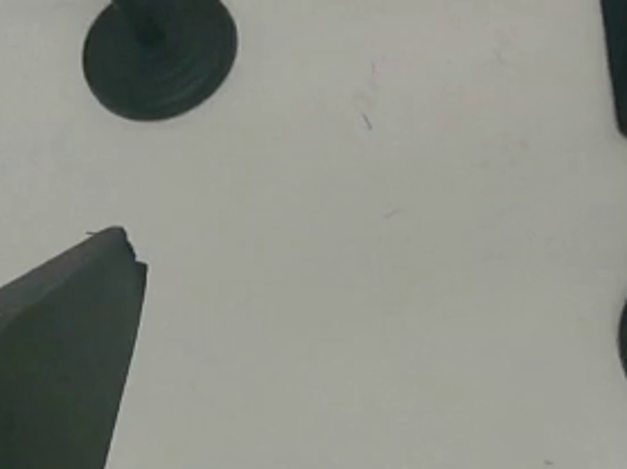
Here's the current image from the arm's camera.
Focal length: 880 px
Is pixel <319, 258> in excess of 30 centimeters from the lens?
Answer:
yes
Estimate depth: pixel <177, 19>. Round it.
Answer:
Somewhere near 62 centimeters.
Is pixel <364, 291> farther from the camera than pixel <7, 314>, or is it the other way around?
Answer:
It's pixel <364, 291>.
how far pixel <364, 291> from pixel <319, 258>
Round it.
Answer:
Around 4 centimeters.
Looking at this photo, what's the depth of pixel <328, 346>? Round it.
Answer:
The camera is 54 centimeters from pixel <328, 346>.
